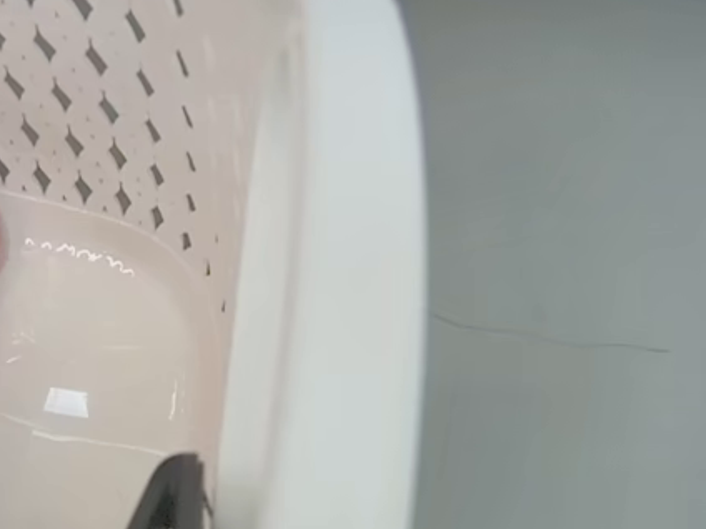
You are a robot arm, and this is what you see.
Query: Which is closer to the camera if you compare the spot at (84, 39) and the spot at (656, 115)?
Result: spot at (84, 39)
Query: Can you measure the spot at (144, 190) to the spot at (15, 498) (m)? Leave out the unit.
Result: 0.083
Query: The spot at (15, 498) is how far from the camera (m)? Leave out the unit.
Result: 0.188
